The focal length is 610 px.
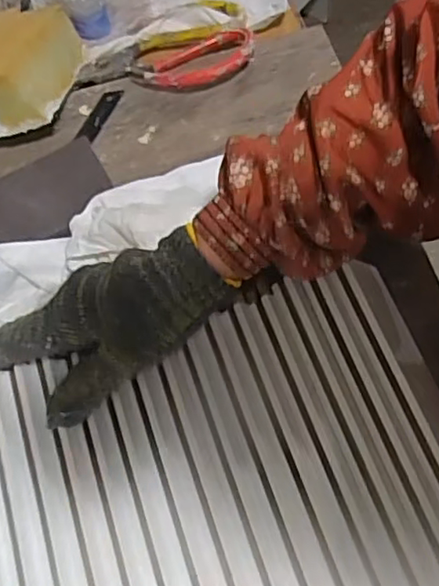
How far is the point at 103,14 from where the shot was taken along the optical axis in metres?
0.555

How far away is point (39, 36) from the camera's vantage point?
49.9cm

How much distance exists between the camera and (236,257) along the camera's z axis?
0.349m

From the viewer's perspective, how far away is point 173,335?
0.347 metres

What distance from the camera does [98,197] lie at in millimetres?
450

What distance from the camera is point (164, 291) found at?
0.342m

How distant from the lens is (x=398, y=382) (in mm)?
366

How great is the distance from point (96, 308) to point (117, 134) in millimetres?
225

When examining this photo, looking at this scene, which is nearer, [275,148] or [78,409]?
[275,148]

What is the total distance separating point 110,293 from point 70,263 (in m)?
0.100

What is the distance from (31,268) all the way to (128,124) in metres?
0.154

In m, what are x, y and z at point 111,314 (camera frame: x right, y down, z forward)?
(-0.056, 0.012, 0.336)

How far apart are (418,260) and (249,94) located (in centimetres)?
20.5

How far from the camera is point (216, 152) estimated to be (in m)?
0.492

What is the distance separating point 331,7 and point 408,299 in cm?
142.2

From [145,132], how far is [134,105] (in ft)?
0.105

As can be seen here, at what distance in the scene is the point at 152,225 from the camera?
420mm

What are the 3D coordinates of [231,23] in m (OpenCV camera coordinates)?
(0.013, -0.240, 0.538)

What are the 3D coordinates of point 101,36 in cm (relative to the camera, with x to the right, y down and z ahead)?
(-10.5, -23.6, 57.0)
